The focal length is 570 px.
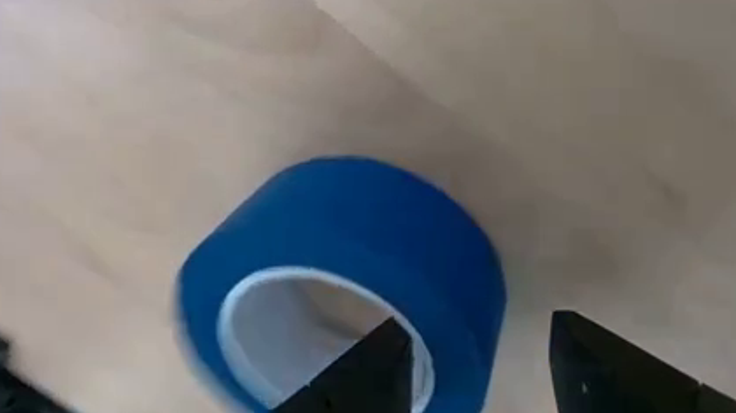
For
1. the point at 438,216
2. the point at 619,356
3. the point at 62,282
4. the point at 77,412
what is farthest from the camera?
the point at 77,412

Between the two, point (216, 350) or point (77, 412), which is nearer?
point (216, 350)

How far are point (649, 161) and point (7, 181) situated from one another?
0.521ft

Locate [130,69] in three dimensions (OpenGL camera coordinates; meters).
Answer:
(-0.048, 0.028, -0.124)

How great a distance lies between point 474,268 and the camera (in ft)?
0.33

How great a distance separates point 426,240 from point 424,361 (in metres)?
0.02

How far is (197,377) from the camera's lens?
18.0cm

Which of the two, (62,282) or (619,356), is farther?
(62,282)

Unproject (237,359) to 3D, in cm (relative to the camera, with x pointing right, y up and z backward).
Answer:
(-2.5, -3.0, -11.3)

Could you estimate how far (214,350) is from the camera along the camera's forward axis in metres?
0.11

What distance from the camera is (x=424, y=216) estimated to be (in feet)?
0.33

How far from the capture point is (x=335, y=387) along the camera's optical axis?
0.07 metres

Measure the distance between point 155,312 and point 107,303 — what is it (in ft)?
0.06

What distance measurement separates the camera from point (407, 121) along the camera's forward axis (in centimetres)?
10.4

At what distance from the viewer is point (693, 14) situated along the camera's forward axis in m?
0.08

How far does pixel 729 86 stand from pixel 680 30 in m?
0.01

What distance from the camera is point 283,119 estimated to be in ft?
0.38
